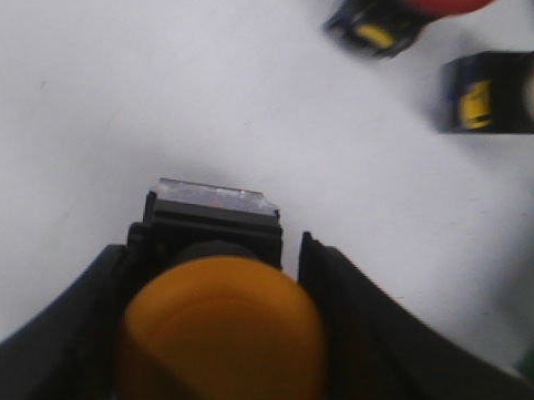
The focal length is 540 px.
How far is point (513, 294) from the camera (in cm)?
23.1
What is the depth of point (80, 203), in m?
0.223
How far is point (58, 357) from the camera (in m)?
0.074
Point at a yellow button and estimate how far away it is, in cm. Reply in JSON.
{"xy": [222, 348], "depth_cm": 9.2}
